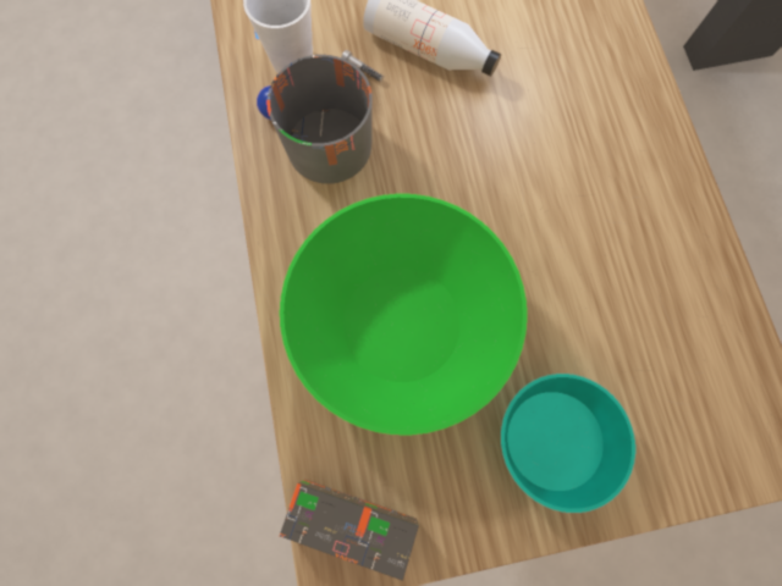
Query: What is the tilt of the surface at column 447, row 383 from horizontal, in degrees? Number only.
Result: 49
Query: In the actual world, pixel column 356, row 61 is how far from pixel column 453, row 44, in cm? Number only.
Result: 13.2
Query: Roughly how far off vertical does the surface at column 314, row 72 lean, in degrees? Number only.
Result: 2
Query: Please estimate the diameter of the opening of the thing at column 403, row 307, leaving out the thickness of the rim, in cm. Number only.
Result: 24.4
